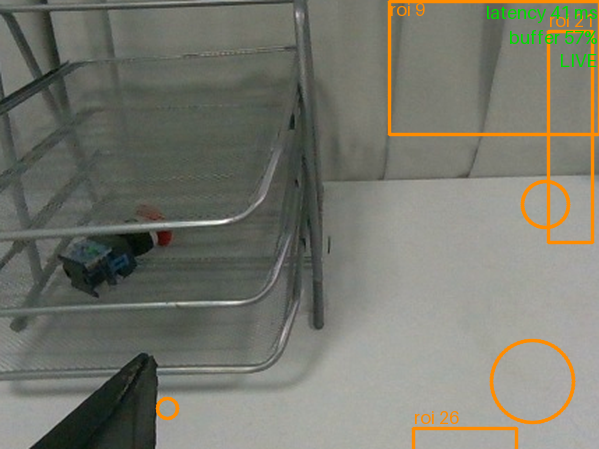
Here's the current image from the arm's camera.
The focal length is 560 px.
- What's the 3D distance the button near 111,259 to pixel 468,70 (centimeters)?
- It's about 44.8 centimetres.
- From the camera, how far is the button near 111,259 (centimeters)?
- That's 54.8 centimetres.
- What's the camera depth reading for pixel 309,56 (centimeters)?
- The camera is 43.3 centimetres from pixel 309,56.
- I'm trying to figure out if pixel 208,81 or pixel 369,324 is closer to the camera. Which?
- Pixel 369,324 sits closer.
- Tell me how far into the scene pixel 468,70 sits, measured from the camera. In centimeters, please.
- Somewhere near 64.4 centimetres.
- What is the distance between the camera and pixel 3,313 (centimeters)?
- Estimated at 39.8 centimetres.
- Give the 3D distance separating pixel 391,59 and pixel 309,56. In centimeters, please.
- Roughly 24.0 centimetres in a straight line.
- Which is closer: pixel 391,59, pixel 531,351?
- The nearer one is pixel 531,351.
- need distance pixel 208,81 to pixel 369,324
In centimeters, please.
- Somewhere around 35.0 centimetres.
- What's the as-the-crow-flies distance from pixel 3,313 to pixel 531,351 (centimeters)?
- Looks like 41.0 centimetres.
